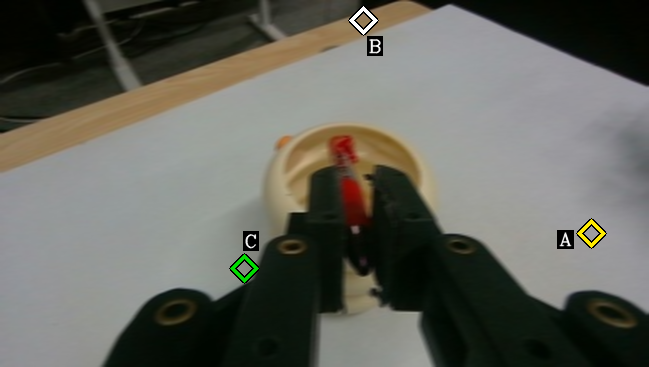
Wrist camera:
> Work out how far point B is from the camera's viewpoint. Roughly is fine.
Around 57 centimeters
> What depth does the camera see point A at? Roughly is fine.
Around 28 centimeters
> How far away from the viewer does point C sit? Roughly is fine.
Around 26 centimeters
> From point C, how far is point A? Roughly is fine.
Around 29 centimeters
